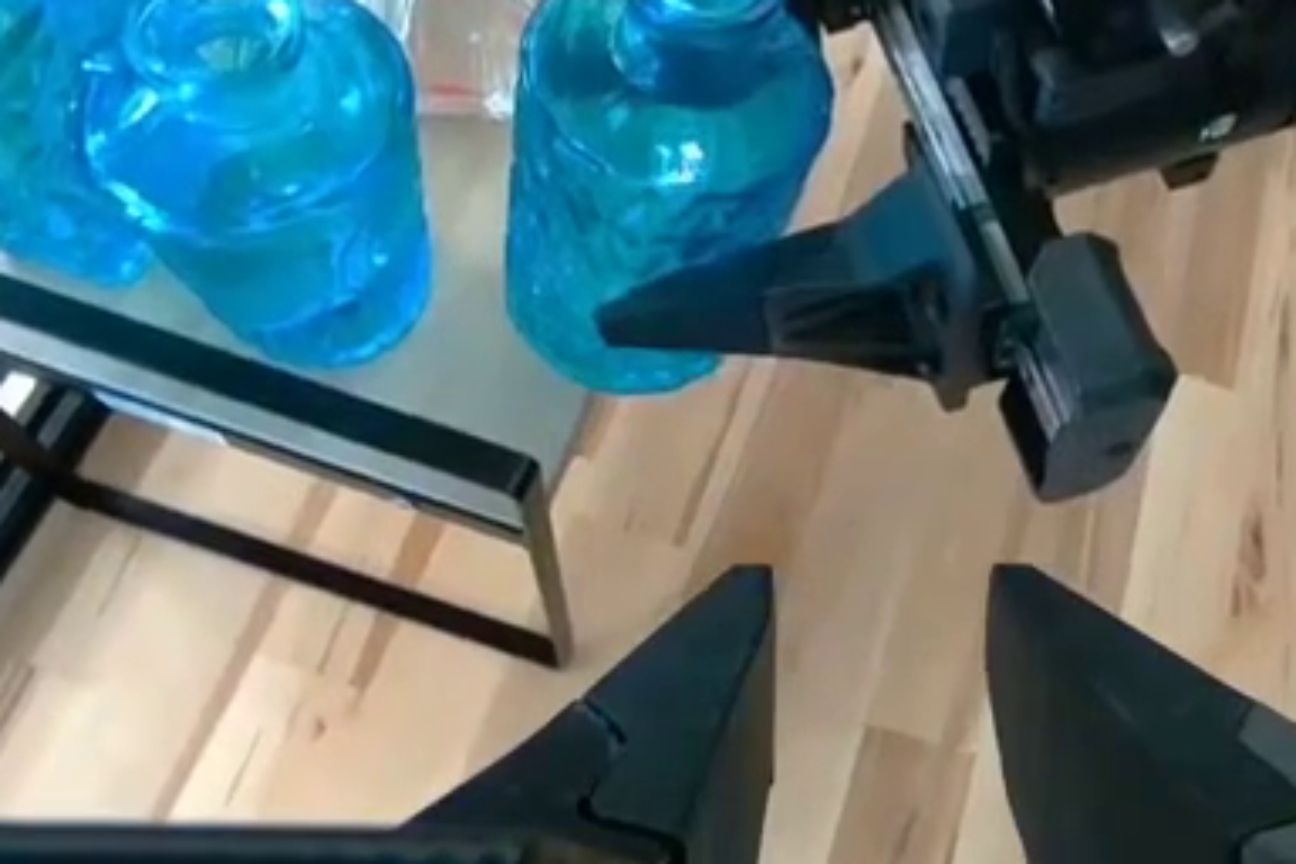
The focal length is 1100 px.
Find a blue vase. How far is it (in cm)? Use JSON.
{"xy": [673, 109], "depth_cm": 20.4}
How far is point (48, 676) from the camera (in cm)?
38.6
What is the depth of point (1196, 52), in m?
0.217
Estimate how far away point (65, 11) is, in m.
0.230
